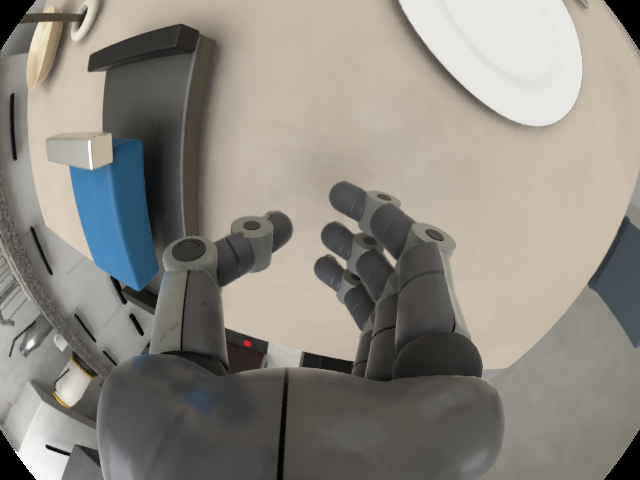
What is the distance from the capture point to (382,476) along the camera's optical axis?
0.60 inches

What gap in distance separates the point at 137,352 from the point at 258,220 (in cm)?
209.4

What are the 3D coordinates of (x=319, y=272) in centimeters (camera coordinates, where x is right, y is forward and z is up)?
(0.0, 16.6, -2.4)

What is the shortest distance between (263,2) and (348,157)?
0.187 m

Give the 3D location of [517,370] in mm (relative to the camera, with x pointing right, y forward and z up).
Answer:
(2267, 1535, -1498)

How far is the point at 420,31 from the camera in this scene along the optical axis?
117 mm

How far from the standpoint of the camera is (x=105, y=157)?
3.99 inches

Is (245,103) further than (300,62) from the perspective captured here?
Yes

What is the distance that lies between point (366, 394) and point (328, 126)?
0.203 metres

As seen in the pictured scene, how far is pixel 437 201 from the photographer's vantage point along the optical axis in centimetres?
20.9

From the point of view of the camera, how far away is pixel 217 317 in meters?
0.077

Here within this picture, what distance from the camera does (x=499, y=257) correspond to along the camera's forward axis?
231 mm

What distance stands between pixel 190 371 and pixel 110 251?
23.2cm

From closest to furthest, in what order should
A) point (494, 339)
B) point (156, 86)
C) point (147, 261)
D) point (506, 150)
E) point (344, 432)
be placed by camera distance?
point (344, 432) → point (156, 86) → point (506, 150) → point (147, 261) → point (494, 339)

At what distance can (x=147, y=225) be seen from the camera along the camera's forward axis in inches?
7.33

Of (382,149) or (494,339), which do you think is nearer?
(382,149)

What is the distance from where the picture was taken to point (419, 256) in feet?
0.257

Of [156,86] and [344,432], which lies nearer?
[344,432]

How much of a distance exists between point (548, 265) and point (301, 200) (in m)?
0.395

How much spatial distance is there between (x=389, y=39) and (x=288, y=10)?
9.7 cm

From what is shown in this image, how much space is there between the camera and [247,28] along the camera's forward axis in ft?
0.454

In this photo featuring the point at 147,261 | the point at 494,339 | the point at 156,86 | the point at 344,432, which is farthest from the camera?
the point at 494,339

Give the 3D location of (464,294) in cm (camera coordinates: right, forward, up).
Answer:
(20.6, 26.7, -7.8)
